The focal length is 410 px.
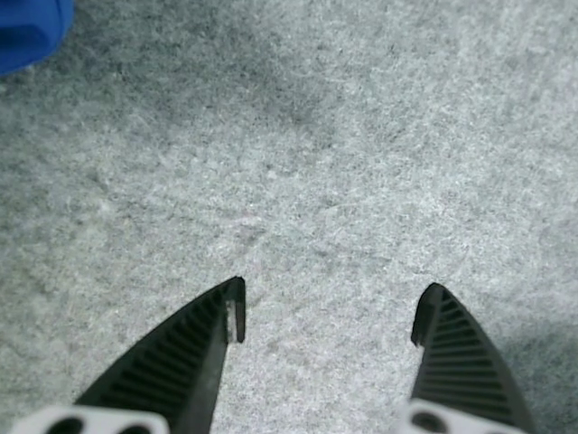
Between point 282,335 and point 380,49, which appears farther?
point 282,335

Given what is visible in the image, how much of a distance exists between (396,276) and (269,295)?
6.1 cm

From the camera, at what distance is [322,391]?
0.21m

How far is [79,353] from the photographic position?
197mm

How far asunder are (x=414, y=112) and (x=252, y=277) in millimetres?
101

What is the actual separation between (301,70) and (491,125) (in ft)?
0.28

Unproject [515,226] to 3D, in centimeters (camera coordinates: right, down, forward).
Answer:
(10.7, 0.6, 18.9)

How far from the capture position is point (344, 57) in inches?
6.45

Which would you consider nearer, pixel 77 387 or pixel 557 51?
pixel 557 51

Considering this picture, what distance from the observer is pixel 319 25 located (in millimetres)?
160

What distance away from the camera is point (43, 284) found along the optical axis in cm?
18.6

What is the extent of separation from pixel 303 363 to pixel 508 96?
0.15m

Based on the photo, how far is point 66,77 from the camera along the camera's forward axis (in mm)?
161

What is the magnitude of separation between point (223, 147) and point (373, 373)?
5.33 inches

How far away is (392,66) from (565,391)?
19.5 cm

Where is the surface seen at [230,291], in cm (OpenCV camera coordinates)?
(-1.5, 2.3, 11.7)

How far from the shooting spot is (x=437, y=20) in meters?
0.16

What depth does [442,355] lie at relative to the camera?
0.09 meters

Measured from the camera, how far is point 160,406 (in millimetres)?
81

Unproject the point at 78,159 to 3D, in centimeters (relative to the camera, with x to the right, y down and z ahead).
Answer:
(-8.5, -2.2, 17.0)
